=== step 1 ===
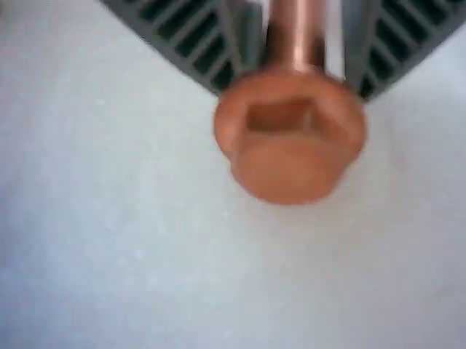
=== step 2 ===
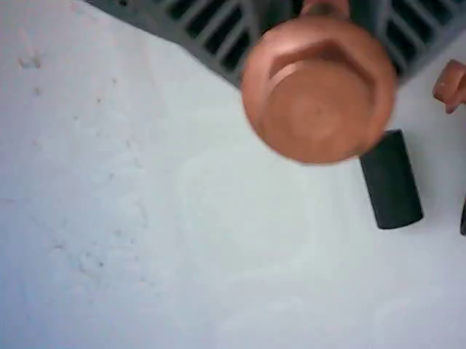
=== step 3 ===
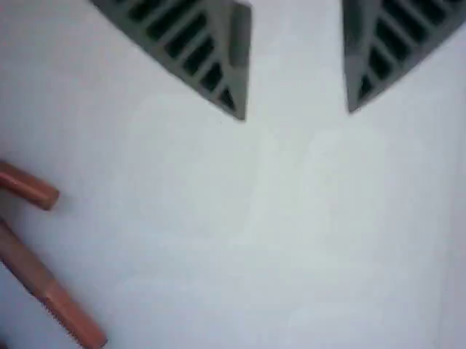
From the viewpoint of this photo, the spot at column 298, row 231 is 260 millimeters away.
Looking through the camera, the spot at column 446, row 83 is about 249 millimeters away.
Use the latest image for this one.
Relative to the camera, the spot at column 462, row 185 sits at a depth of 251 millimeters.
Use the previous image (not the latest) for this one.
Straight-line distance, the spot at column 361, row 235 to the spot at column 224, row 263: 117 millimeters.
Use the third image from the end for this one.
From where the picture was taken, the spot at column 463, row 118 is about 113 millimeters away.
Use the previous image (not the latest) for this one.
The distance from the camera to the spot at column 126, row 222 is 247 millimeters.
